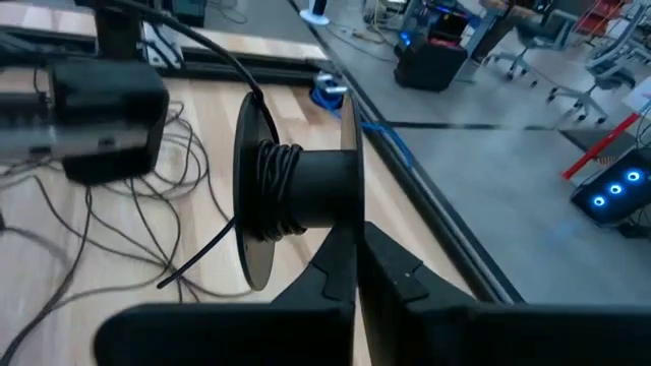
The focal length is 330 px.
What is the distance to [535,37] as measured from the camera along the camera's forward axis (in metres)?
3.579

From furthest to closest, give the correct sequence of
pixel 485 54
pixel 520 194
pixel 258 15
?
pixel 485 54
pixel 258 15
pixel 520 194

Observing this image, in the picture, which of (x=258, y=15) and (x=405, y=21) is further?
(x=405, y=21)

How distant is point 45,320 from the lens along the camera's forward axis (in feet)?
0.830

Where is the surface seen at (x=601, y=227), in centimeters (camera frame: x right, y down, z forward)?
(191.0, 32.4, 223.7)

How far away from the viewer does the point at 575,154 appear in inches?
115.82

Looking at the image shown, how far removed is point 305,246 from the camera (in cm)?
37.8

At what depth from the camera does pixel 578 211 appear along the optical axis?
227.4 cm

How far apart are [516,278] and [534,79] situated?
344.1cm

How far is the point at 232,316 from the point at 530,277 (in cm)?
202.1

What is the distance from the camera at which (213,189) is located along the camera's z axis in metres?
0.394

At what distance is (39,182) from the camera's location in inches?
12.94

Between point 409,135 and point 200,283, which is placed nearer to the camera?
point 200,283

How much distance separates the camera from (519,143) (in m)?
2.733

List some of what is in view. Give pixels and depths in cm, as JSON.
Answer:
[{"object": "small black spool", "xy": [306, 193], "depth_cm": 11.5}]

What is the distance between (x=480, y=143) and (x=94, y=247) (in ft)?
8.672

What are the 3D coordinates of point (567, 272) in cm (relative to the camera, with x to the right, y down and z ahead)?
(133.6, 51.0, 178.8)

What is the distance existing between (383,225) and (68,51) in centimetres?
50.4
